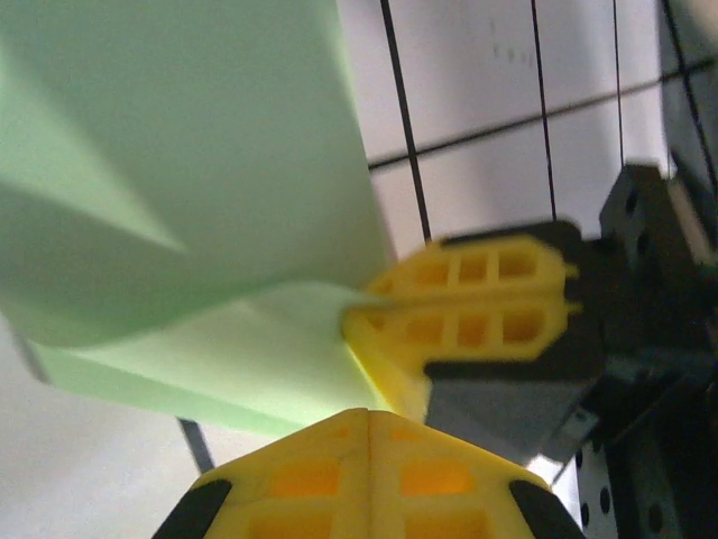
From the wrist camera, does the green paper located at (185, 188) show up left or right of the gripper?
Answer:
left
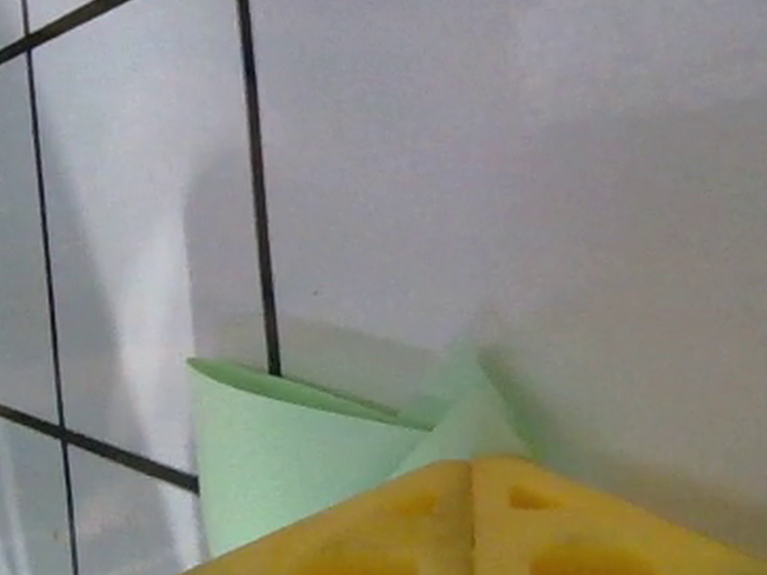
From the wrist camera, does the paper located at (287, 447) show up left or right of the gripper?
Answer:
left
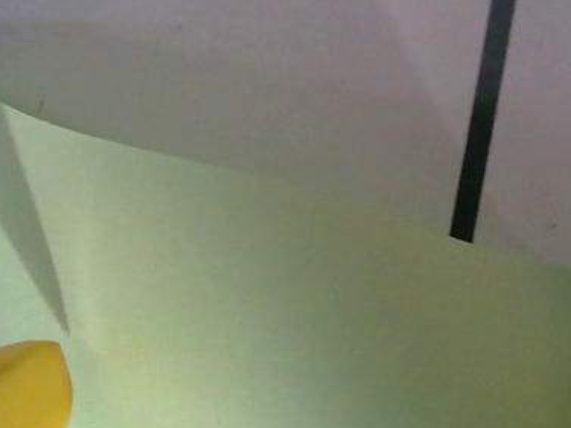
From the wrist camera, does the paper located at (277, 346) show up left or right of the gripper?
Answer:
left
